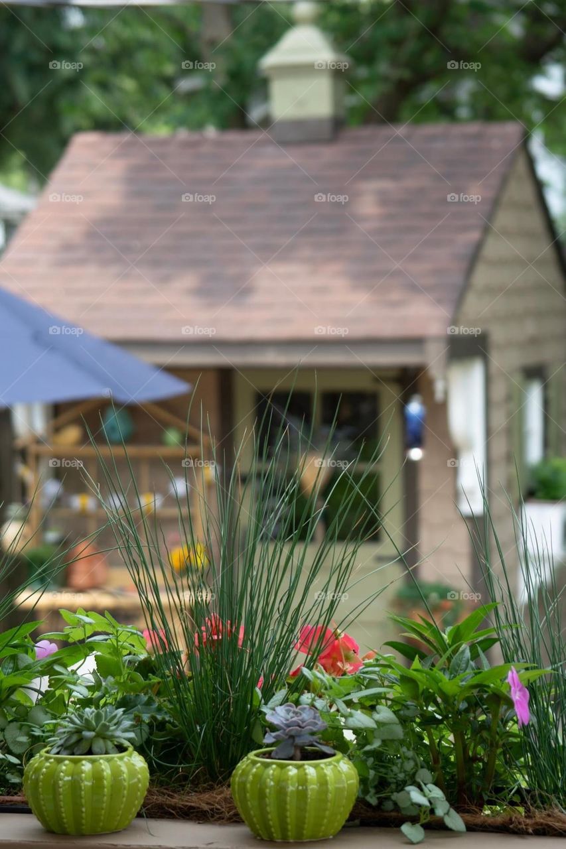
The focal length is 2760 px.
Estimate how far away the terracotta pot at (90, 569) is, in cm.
780.5
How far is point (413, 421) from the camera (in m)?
8.212
